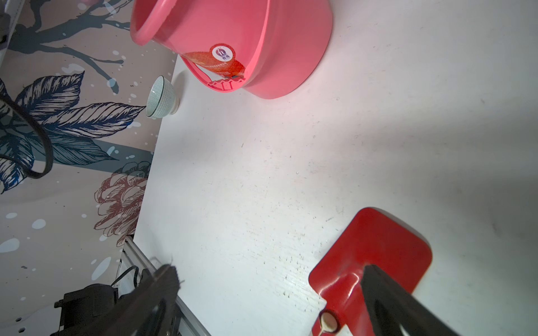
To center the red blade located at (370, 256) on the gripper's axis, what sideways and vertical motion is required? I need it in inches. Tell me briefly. Move 3.4 inches to the right and 2.0 inches down.
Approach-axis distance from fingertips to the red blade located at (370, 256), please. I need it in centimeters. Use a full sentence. The axial distance from the jaws to the red blade located at (370, 256) is 5.2 centimeters.
